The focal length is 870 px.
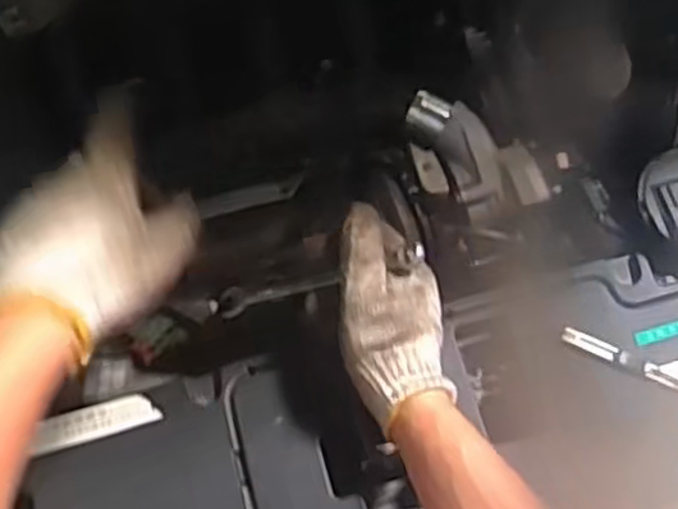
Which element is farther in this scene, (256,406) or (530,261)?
(530,261)

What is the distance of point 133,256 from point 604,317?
35.1cm

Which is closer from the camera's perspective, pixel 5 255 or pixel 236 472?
pixel 5 255

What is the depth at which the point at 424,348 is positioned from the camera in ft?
1.91

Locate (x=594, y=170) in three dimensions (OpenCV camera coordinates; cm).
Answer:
(22.1, -7.3, 73.8)

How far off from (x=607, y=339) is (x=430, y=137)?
0.23 metres

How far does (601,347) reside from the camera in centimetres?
63.7

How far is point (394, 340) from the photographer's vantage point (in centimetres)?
57.7

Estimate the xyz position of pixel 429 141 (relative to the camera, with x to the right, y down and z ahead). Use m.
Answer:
(0.079, -0.098, 0.755)

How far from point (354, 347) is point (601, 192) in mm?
288

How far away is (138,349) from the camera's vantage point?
874 millimetres

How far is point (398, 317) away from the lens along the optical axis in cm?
58.1

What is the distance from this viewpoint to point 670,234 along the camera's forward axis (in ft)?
2.27

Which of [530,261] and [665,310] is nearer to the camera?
[665,310]

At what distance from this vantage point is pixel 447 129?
0.75 metres

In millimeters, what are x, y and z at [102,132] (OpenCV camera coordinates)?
(-144, -76, 569)

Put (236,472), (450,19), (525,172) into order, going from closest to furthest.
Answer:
(236,472) → (525,172) → (450,19)

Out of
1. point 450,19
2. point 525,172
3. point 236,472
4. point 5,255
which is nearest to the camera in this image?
point 5,255

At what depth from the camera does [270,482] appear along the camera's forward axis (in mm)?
627

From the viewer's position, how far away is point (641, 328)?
64.3 centimetres

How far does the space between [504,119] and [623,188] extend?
130mm

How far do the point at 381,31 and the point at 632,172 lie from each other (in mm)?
269

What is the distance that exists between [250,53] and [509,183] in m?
0.27
